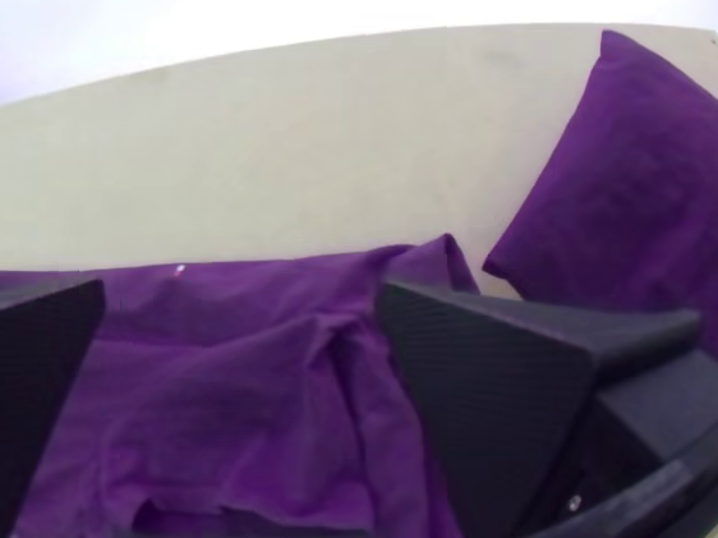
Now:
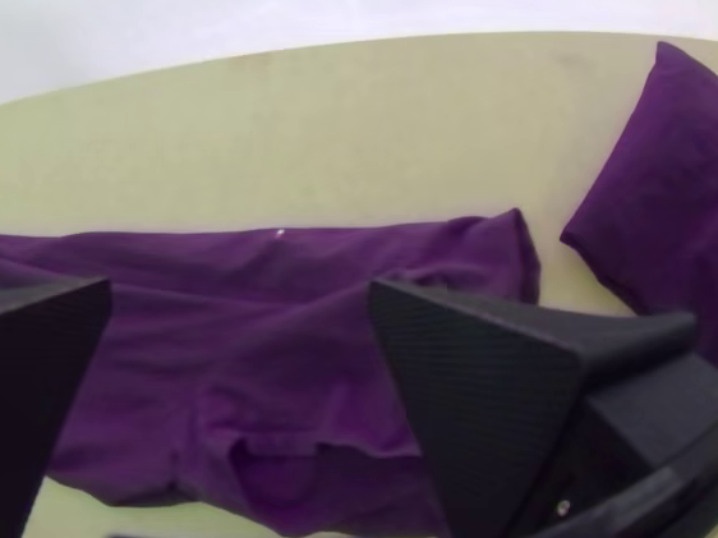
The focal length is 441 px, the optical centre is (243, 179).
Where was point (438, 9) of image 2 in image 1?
[360, 10]
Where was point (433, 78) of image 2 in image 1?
[345, 89]
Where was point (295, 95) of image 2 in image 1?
[196, 115]
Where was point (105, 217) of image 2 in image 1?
[11, 253]
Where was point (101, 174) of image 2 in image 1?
[7, 207]
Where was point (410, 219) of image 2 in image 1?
[316, 250]
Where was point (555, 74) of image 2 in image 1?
[484, 77]
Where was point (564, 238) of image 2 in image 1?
[487, 268]
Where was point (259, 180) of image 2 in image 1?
[157, 211]
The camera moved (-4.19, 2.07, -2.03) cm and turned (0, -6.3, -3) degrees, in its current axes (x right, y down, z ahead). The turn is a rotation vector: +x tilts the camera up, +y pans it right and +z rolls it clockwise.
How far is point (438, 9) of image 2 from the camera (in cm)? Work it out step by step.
Match in image 1: (360, 10)
Lens distortion: too large to triangulate
Estimated depth ≈ 45.4 cm
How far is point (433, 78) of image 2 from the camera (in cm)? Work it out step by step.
Match in image 1: (345, 89)
Lens distortion: too large to triangulate
Estimated depth ≈ 34.1 cm
